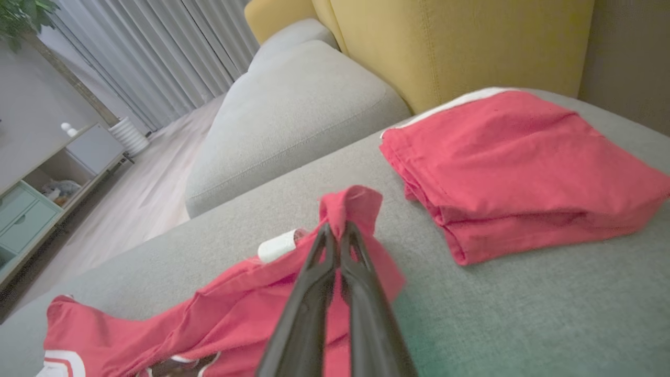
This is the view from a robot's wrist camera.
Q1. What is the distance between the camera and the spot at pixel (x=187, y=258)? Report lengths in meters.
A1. 0.303 meters

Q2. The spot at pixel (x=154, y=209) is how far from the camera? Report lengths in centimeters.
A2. 150.0 centimeters

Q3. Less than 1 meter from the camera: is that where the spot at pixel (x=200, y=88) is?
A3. no

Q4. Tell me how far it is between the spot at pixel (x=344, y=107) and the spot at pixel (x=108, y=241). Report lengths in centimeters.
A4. 167.8 centimeters

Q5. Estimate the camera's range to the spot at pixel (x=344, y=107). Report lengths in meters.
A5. 0.525 meters

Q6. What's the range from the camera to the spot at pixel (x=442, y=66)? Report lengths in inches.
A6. 16.5 inches

